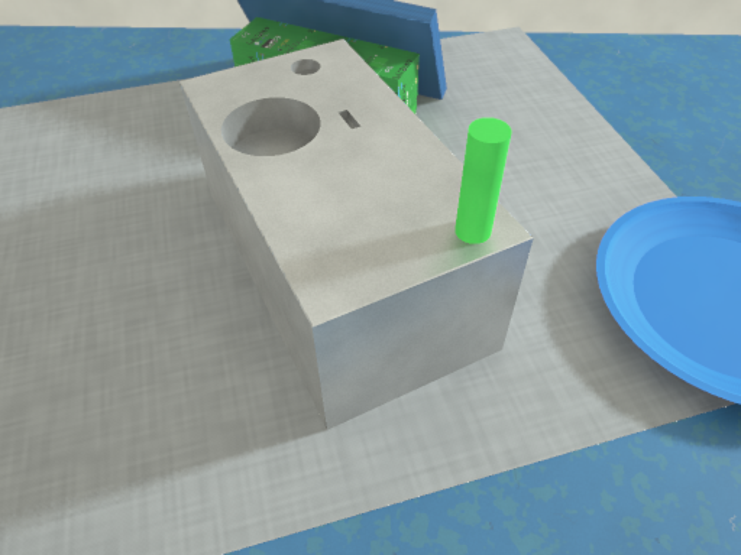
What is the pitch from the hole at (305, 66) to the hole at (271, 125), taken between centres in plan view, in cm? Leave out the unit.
5.2
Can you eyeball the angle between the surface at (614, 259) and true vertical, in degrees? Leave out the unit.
57
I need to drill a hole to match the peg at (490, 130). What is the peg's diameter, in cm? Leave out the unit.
1.4
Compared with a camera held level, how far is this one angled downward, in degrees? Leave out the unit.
49
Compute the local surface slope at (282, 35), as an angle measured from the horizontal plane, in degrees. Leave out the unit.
0
